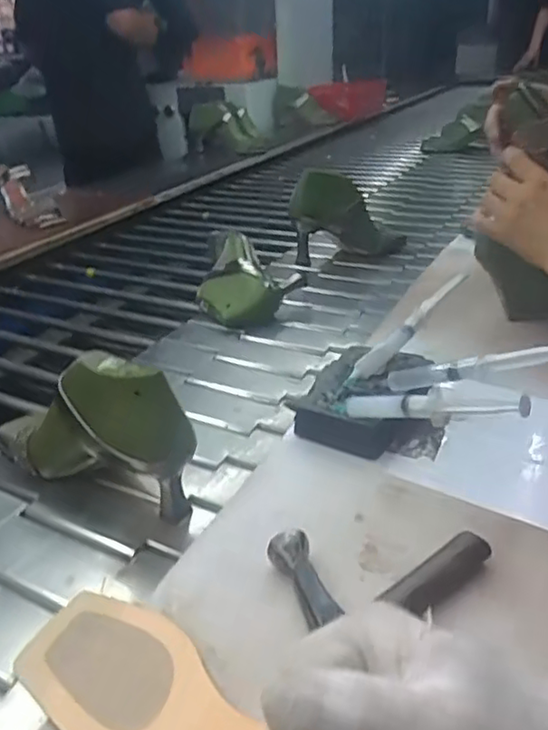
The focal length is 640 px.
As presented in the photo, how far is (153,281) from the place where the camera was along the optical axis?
107.3 centimetres

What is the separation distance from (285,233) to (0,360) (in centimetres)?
63.4

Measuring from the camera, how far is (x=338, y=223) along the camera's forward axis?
1.07 metres

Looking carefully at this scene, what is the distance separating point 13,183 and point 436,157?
4.019 feet

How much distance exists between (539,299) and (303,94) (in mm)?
1801

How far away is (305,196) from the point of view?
1.03 m

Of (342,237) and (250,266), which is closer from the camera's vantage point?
(250,266)

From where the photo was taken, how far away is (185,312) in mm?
951

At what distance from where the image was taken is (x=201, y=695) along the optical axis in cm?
33.9

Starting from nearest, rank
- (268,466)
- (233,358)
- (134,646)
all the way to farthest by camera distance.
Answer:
(134,646) < (268,466) < (233,358)

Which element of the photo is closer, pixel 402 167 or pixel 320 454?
pixel 320 454

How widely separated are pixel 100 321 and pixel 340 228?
431 millimetres

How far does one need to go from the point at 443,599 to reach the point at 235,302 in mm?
566

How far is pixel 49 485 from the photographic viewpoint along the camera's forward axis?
1.962 feet

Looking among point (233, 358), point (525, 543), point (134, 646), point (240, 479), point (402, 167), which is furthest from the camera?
point (402, 167)

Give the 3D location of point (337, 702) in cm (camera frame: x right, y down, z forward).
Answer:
(2.1, 11.1, 20.8)

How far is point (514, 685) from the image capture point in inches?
9.62

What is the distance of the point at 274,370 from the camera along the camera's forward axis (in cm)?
77.6

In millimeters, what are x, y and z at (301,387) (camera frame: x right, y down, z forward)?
(32, 26, 754)

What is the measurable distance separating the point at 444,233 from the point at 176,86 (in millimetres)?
1675

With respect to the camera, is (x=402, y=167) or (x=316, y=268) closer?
(x=316, y=268)

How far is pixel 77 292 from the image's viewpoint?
105.2 centimetres

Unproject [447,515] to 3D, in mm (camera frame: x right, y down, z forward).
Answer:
(124, 108, 457)
